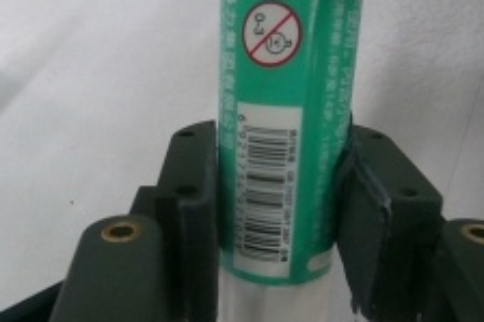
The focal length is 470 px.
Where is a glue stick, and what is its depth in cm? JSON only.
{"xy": [290, 20], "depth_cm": 8.3}
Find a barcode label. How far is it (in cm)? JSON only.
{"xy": [269, 124], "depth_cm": 8.9}
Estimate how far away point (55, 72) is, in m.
0.215
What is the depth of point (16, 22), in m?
0.233
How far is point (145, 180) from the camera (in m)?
0.184
